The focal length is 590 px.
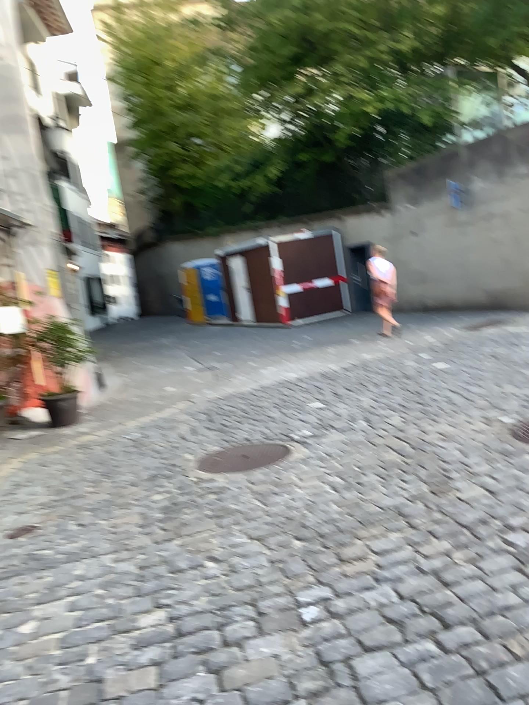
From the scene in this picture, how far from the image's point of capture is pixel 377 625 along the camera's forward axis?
2.09 m

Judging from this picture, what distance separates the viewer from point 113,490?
160 inches

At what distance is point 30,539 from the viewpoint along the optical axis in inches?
133

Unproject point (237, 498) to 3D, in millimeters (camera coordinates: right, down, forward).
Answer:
(-159, 929, 3537)

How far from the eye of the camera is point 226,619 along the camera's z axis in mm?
2264

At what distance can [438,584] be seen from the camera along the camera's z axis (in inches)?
89.7

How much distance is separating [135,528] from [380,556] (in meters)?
1.44

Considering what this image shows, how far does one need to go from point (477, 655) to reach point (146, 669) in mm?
1111

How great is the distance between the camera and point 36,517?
12.3 ft

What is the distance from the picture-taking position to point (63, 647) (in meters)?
2.25

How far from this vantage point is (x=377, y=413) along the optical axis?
496 cm

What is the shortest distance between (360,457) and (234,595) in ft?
5.56

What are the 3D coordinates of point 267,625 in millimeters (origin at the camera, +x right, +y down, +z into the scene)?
(15, 1050, 2191)

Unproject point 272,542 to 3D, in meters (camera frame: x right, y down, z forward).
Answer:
(0.05, 0.97, 2.88)

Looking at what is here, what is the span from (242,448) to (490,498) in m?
2.04

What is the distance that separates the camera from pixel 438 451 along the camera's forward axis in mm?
3754
